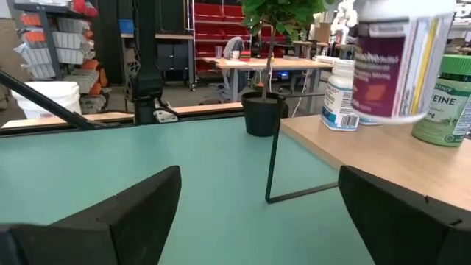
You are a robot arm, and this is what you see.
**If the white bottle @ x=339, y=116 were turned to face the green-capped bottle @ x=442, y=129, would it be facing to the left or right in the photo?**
Right

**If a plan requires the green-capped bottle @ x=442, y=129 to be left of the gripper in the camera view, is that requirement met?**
No

